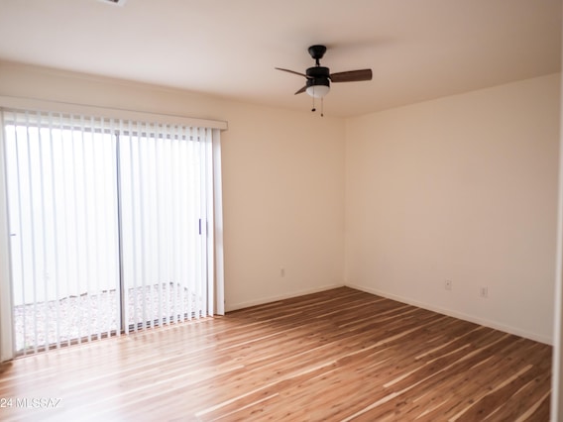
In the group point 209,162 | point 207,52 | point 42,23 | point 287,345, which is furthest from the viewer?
point 209,162

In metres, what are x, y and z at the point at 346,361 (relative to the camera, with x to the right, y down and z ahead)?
(0.58, 1.33, 3.09)

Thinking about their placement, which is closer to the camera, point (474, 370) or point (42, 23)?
point (42, 23)

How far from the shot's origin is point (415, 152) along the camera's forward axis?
14.7 feet

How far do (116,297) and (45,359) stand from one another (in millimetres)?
771

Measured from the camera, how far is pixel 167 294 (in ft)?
13.1

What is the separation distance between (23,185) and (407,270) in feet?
14.3

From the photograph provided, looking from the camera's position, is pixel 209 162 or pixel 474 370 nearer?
pixel 474 370

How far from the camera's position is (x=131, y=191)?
3733 mm

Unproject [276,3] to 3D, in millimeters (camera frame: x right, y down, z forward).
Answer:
(-30, -1225, 2081)

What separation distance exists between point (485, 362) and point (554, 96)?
8.29 feet

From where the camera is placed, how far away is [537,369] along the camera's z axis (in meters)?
2.87

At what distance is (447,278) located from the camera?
4.19 metres

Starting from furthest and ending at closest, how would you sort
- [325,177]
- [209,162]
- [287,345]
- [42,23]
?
[325,177] > [209,162] > [287,345] > [42,23]

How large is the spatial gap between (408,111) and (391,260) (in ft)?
6.61

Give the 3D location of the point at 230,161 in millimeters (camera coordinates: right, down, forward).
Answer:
(-631, -612, 4417)

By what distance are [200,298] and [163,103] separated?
2273 mm

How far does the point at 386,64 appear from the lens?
3.07 metres

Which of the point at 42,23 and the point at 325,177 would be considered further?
the point at 325,177

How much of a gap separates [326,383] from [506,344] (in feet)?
6.40

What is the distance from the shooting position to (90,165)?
3.52 metres

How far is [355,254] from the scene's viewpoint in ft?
17.8

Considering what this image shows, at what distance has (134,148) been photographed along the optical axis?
374 centimetres
